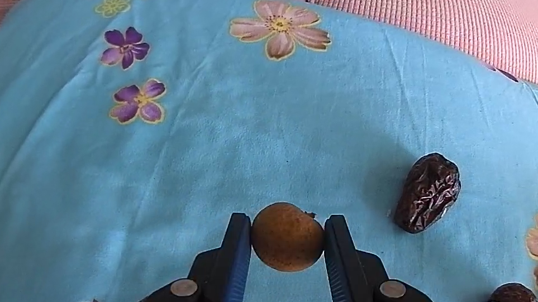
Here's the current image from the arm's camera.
To approach the wrinkled dark date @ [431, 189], should a gripper at the image's centre head right or left in the picture?
Answer: right
Which sideways nudge to the small round brown-orange fruit @ [285, 237] is the risky one with the wrinkled dark date nearby, left or right from the camera's view?
Answer: right
